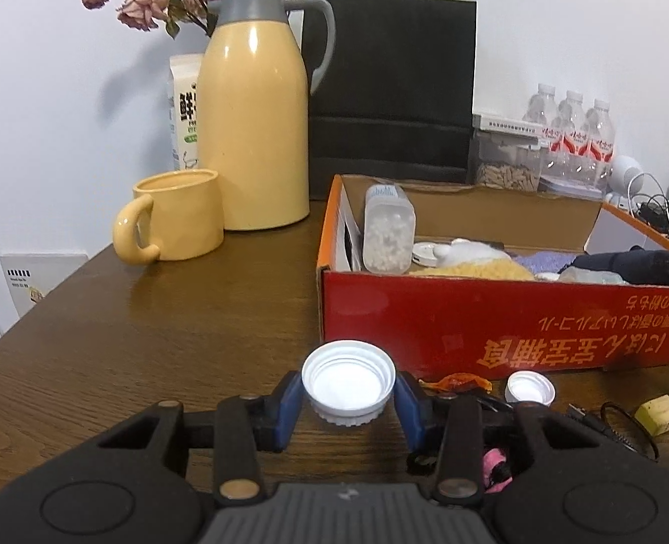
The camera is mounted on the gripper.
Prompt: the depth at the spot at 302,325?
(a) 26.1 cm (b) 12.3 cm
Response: (a) 26.1 cm

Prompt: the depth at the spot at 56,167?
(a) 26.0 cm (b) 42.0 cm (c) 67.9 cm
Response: (c) 67.9 cm

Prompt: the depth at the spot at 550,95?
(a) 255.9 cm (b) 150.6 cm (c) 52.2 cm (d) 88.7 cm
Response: (c) 52.2 cm

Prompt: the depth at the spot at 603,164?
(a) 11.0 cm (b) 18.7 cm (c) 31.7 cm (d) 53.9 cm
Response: (d) 53.9 cm

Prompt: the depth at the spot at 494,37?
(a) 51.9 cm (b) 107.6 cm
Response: (a) 51.9 cm

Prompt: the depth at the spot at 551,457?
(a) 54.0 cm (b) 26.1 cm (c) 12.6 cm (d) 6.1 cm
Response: (d) 6.1 cm

